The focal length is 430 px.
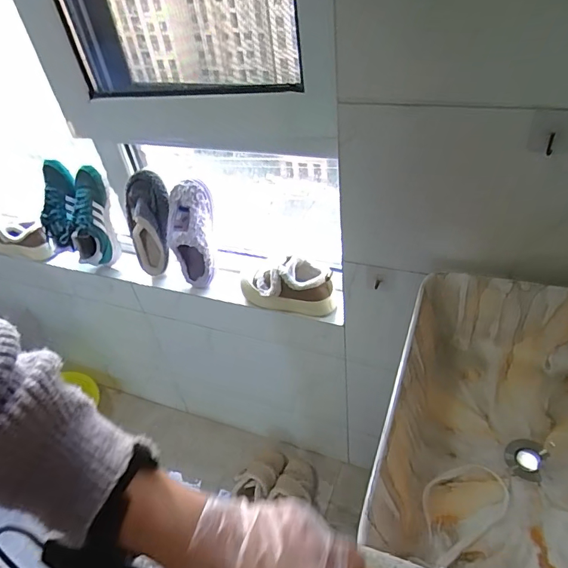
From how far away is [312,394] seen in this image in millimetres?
1237

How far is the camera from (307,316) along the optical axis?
3.277 ft

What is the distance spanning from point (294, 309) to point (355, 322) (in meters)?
0.14

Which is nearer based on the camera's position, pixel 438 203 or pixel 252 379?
pixel 438 203

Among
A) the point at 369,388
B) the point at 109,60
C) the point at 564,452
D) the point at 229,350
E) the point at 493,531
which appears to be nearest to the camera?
the point at 493,531

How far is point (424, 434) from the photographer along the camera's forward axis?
24.05 inches

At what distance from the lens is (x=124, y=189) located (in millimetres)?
1070

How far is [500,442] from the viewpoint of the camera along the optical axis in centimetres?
60.0

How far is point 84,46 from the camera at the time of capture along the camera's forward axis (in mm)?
841

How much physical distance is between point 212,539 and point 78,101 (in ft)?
2.82

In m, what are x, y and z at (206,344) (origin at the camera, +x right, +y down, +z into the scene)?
(-0.231, 0.179, 1.299)

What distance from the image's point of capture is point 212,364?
1372 millimetres

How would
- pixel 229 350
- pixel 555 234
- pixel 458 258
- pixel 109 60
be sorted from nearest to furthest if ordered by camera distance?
pixel 555 234
pixel 458 258
pixel 109 60
pixel 229 350

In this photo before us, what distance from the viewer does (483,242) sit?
28.27 inches

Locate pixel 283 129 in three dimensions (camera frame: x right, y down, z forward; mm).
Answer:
(-1, -299, 841)

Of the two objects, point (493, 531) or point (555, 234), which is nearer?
point (493, 531)

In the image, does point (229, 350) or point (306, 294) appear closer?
point (306, 294)

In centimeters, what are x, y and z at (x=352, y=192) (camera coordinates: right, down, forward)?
(11.9, -16.1, 75.8)

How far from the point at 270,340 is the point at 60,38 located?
769 millimetres

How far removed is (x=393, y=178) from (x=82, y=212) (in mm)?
799

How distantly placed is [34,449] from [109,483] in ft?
0.17

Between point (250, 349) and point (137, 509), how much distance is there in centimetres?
92.9

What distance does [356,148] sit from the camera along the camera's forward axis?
69.4 cm
